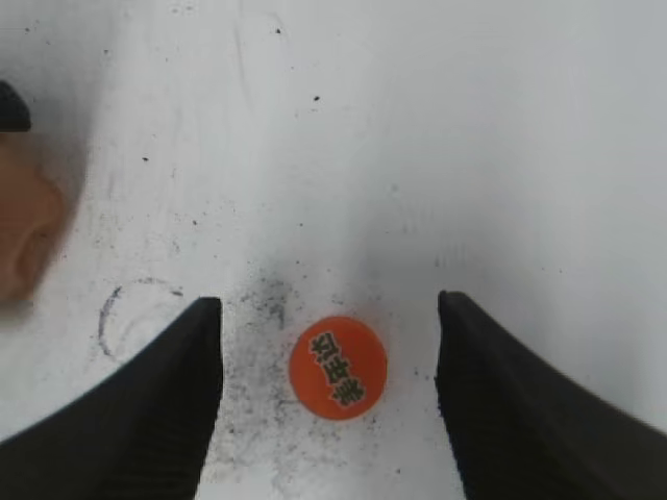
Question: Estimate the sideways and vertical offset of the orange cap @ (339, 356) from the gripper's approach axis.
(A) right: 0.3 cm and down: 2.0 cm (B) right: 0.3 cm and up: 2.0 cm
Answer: A

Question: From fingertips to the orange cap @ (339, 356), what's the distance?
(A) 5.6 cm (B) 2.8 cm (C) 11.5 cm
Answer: B

